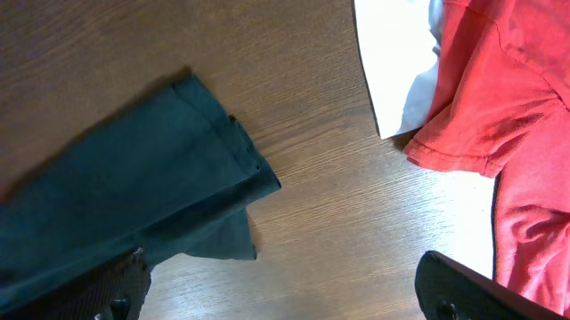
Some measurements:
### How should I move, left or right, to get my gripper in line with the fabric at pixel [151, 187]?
Left!

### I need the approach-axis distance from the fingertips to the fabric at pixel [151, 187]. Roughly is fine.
Approximately 0.21 metres.

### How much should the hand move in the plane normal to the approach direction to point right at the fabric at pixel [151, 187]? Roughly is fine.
Left 0.15 metres, down 0.09 metres.

